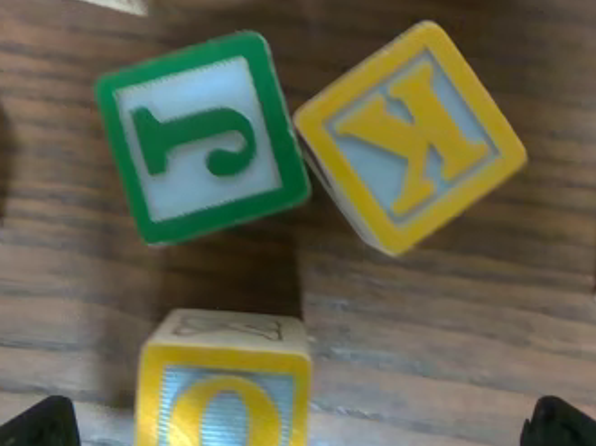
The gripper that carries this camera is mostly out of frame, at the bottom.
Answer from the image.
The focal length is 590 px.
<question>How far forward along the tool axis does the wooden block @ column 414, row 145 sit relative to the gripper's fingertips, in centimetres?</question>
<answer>around 2.5 centimetres</answer>
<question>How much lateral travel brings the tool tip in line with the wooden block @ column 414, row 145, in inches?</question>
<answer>right 0.8 inches</answer>
